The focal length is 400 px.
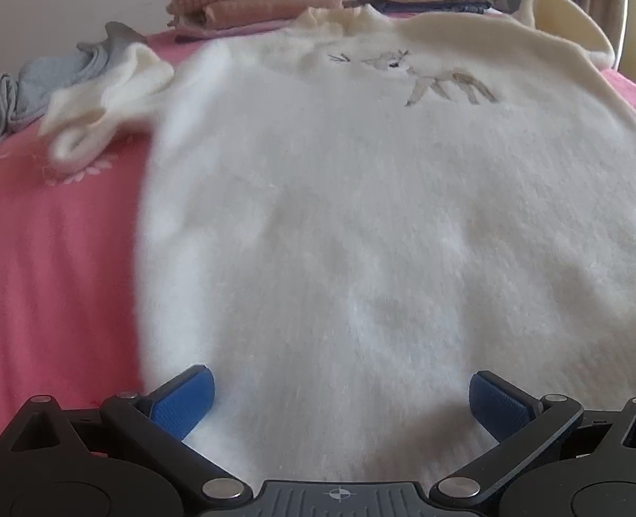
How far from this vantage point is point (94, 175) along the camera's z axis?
0.893 feet

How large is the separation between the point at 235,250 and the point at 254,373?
0.227 ft

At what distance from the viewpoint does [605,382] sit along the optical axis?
0.435ft

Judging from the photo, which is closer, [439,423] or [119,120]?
[439,423]

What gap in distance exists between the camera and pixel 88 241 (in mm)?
218

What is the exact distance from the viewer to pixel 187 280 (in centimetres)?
18.0

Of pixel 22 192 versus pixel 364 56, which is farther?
pixel 364 56

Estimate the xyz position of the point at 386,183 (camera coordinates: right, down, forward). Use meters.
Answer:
(0.040, -0.044, 0.231)

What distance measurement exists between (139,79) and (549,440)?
392 millimetres

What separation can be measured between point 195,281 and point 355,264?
76 millimetres

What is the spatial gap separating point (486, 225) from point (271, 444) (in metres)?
0.155

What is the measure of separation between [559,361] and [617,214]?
126 millimetres

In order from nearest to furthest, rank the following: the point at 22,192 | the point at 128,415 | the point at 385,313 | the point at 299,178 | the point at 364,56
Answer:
the point at 128,415 → the point at 385,313 → the point at 299,178 → the point at 22,192 → the point at 364,56

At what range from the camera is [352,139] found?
266mm

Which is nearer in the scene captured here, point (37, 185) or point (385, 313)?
point (385, 313)

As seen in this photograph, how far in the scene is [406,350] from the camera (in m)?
0.156

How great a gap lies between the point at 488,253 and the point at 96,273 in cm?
21.0

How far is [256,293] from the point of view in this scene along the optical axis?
18.0 centimetres

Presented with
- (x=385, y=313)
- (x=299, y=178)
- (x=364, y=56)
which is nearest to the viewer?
(x=385, y=313)

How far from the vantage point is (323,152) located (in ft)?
0.844

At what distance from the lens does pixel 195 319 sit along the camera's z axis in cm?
16.7

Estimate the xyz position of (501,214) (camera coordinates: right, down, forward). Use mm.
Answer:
(102, -26, 207)

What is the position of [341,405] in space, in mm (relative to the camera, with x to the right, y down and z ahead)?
(8, 55, 142)
